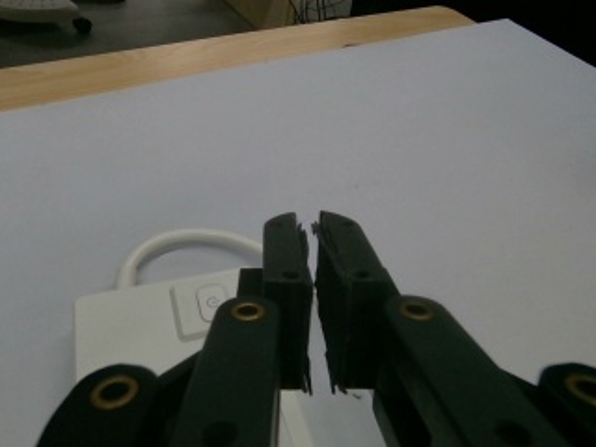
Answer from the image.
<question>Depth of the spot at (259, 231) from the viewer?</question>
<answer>That's 249 millimetres.</answer>
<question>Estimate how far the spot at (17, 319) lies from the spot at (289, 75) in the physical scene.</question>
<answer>approx 298 millimetres</answer>
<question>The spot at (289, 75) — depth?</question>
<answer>It's 379 millimetres away.</answer>
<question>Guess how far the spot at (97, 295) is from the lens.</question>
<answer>Roughly 175 millimetres from the viewpoint.</answer>
